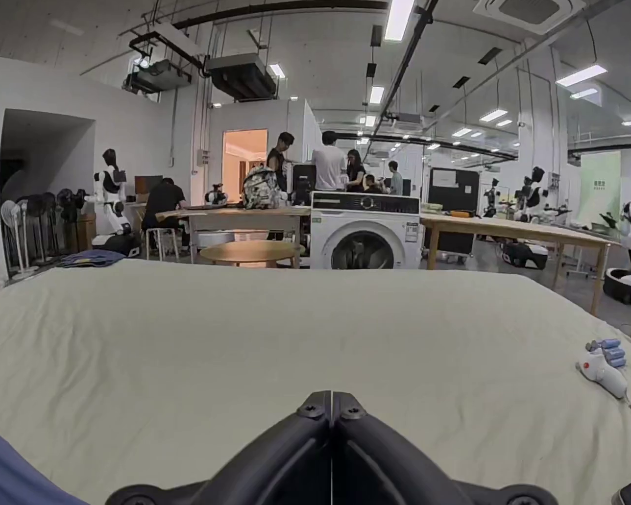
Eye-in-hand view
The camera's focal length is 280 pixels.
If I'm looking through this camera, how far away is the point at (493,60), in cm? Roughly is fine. 568
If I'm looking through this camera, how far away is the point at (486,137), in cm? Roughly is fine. 689
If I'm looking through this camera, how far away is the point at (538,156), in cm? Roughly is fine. 475
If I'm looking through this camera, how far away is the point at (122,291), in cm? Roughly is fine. 70
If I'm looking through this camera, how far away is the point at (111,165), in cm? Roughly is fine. 304
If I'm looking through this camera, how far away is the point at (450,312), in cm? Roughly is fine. 63
